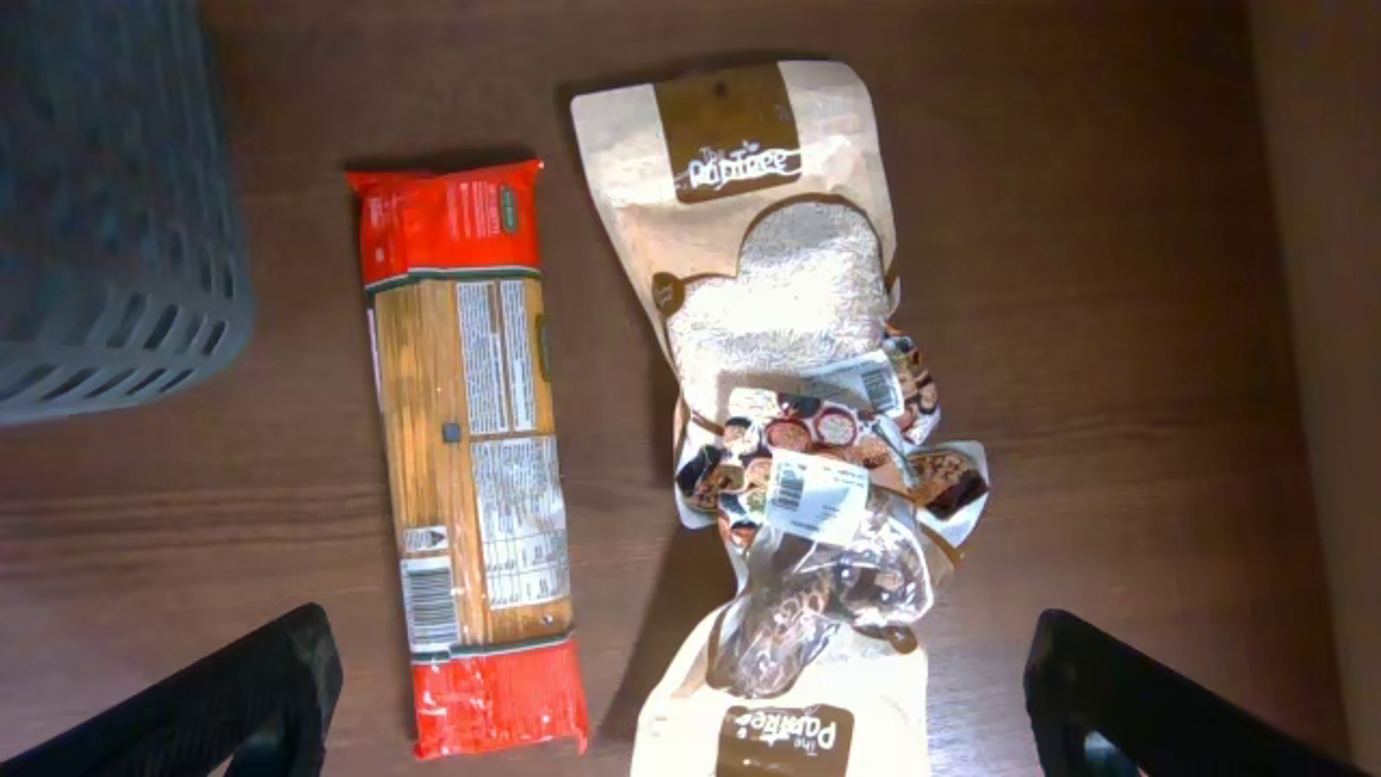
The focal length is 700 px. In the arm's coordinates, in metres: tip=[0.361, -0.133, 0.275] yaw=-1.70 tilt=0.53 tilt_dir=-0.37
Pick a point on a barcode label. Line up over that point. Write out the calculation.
Barcode label: at (428, 581)
Spot straight below the gripper: (611, 493)
Gap right in the picture ≈ -0.087 m
Gap up in the picture ≈ -0.039 m
Picture right, in the arm's axes = (cos(yaw), sin(yaw)) = (cos(-1.70), sin(-1.70)) = (-0.129, -0.992)
Picture up, in the arm's axes = (-sin(yaw), cos(yaw)) = (0.992, -0.129)
Move = gap right × picture right + gap up × picture up = -0.087 × (-0.129, -0.992) + (-0.039) × (0.992, -0.129) = (-0.027, 0.091) m
New position = tip + move = (0.361, -0.133) + (-0.027, 0.091) = (0.334, -0.042) m
Length of the move = √((-0.027)² + 0.091²) = 0.095 m
Lined up before the move (within 0.02 m)? 0.095 ≥ 0.02, so no
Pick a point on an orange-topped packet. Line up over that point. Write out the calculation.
Orange-topped packet: at (447, 225)
Spot straight below the gripper: (611, 493)
Gap right in the picture ≈ -0.084 m
Gap up in the picture ≈ 0.131 m
Picture right, in the arm's axes = (cos(yaw), sin(yaw)) = (cos(-1.70), sin(-1.70)) = (-0.129, -0.992)
Picture up, in the arm's axes = (-sin(yaw), cos(yaw)) = (0.992, -0.129)
Move = gap right × picture right + gap up × picture up = -0.084 × (-0.129, -0.992) + 0.131 × (0.992, -0.129) = (0.141, 0.066) m
New position = tip + move = (0.361, -0.133) + (0.141, 0.066) = (0.502, -0.067) m
Length of the move = √(0.141² + 0.066²) = 0.156 m
Lined up before the move (within 0.02 m)? 0.156 ≥ 0.02, so no
